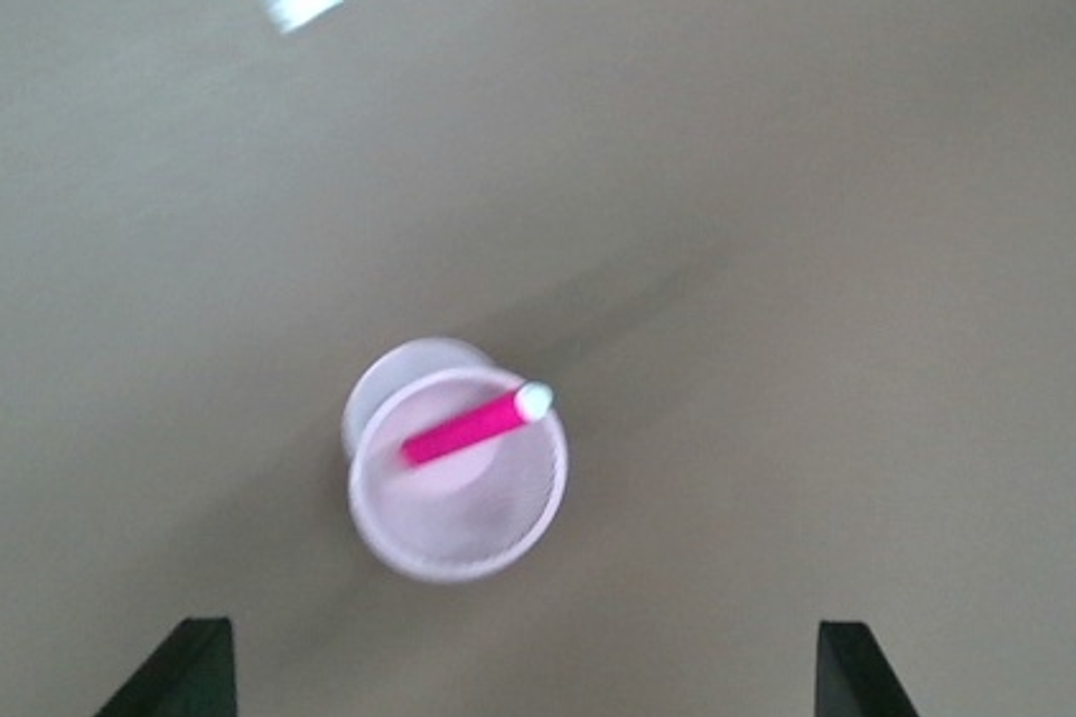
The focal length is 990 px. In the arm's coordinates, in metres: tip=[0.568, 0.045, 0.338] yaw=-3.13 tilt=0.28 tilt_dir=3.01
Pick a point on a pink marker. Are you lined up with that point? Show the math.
Pink marker: pixel (525, 402)
Where the gripper would land: (384, 312)
Error right in the image ~ 0.049 m
Error up in the image ~ -0.024 m
Image right, in the arm's axes = (cos(yaw), sin(yaw)) = (cos(-3.13), sin(-3.13)) = (-1.000, -0.012)
Image up, in the arm's axes = (-sin(yaw), cos(yaw)) = (0.012, -1.000)
Move = error right * image right + error up * image up = 0.049 * (-1.000, -0.012) + (-0.024) * (0.012, -1.000) = (-0.049, 0.023) m
New position = tip + move = (0.568, 0.045) + (-0.049, 0.023) = (0.519, 0.068) m
Distance to move = sqrt((-0.049)**2 + 0.023**2) = 0.054 m
Lined up (within 0.02 m)? 0.054 >= 0.02, so no
